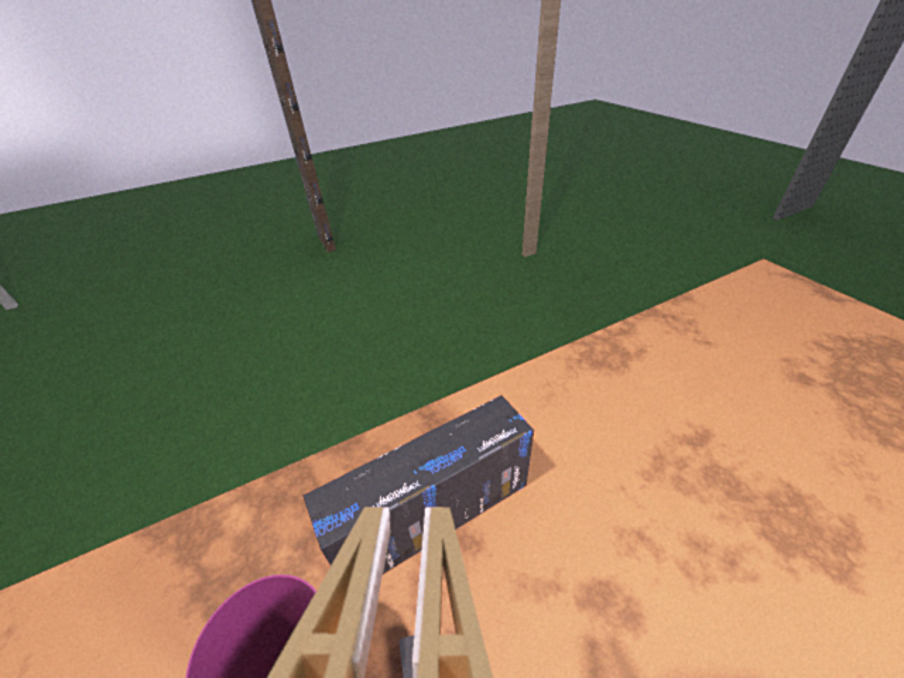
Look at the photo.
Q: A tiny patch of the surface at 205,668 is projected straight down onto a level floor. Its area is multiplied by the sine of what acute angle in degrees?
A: 2
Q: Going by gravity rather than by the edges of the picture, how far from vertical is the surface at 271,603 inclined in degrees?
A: 3
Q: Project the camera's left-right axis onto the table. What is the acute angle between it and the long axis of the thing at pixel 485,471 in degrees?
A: 31
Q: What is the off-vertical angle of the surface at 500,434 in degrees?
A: 90
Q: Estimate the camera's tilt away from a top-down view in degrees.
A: 49
